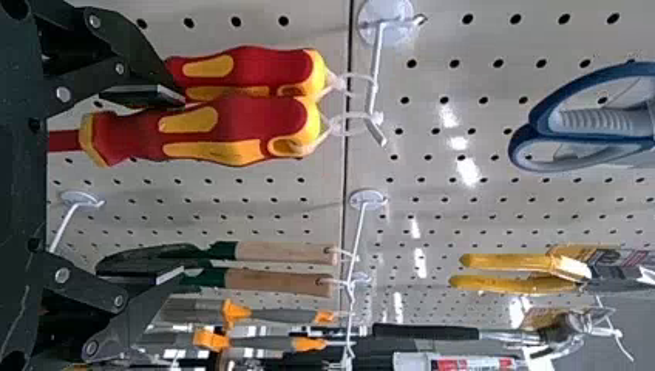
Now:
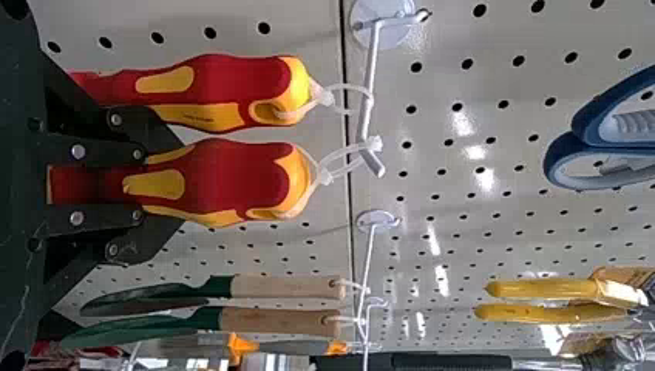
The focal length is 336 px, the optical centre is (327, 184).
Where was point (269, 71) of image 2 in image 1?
[296, 62]
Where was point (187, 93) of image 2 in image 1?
[227, 77]
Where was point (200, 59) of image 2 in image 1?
[238, 50]
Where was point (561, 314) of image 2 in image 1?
[522, 285]
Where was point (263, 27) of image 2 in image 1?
[283, 20]
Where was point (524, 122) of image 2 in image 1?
[500, 117]
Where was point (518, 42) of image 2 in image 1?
[497, 47]
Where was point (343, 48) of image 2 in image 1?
[350, 44]
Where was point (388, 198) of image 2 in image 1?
[379, 179]
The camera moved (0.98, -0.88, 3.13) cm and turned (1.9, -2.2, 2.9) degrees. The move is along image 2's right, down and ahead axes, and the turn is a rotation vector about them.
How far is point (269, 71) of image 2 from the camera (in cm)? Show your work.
In image 1: (296, 62)
Lens distortion: small
With the camera's turn undone = (296, 62) rotated by (-1.9, 2.2, -2.9) degrees = (303, 76)
Shift in x = 303 - 269 = 34 px
Pixels from centre = 303 - 327 = -24 px
Depth = (focal length · move right - pixels from centre · move ahead) / shift = (336 · 0.98 - (-24) · 3.13) / 34 = (329.28 - (-75.12)) / 34 = 404.4 / 34 = 11.9 cm
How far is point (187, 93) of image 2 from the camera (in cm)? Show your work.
In image 1: (227, 77)
Lens distortion: small
With the camera's turn undone = (227, 77) rotated by (-1.9, 2.2, -2.9) degrees = (237, 95)
Shift in x = 237 - 187 = 50 px
Pixels from centre = 237 - 327 = -90 px
Depth = (focal length · move right - pixels from centre · move ahead) / shift = (336 · 0.98 - (-90) · 3.13) / 50 = (329.28 - (-281.7)) / 50 = 610.98 / 50 = 12.2 cm
